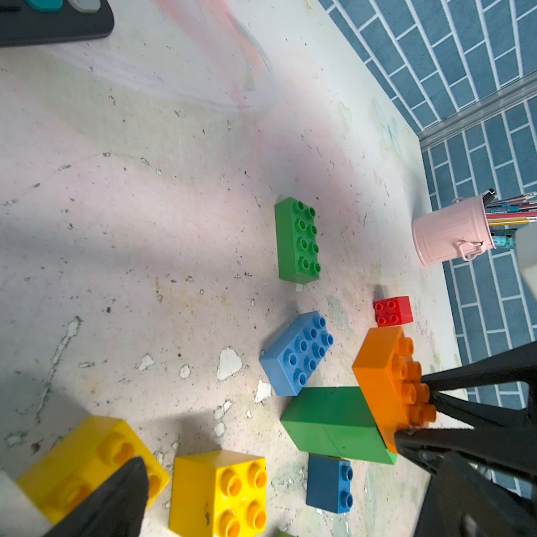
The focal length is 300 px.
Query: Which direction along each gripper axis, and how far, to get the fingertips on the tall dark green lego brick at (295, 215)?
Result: 0.2 cm right, 2.5 cm up, 18.9 cm forward.
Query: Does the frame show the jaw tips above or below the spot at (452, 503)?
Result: Above.
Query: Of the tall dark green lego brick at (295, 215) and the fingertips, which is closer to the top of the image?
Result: The tall dark green lego brick at (295, 215).
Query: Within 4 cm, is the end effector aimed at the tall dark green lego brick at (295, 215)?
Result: Yes.
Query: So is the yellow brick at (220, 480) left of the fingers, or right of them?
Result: Left.
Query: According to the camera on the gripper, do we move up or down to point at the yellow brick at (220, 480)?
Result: Down.
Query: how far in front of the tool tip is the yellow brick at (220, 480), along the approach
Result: 2.3 cm.
